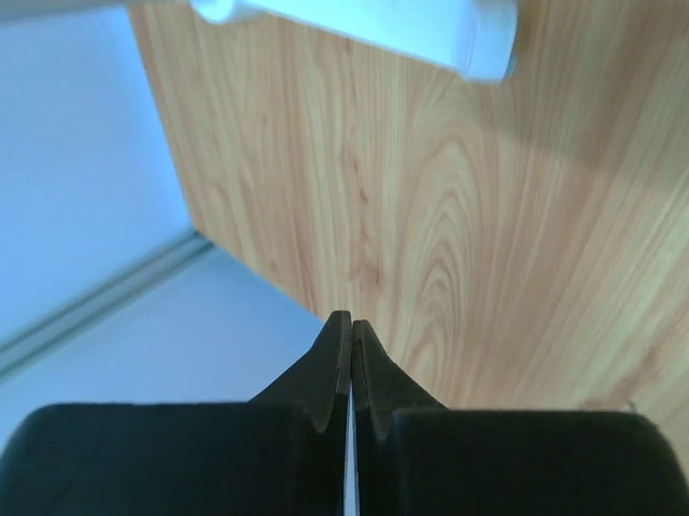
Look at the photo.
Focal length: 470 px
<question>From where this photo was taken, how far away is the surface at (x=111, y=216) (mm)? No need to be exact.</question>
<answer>514mm</answer>
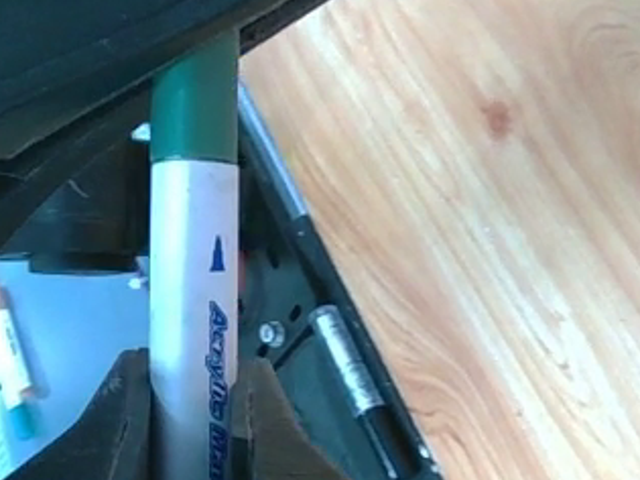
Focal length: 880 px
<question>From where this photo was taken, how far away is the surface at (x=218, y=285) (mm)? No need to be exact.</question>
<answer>119mm</answer>
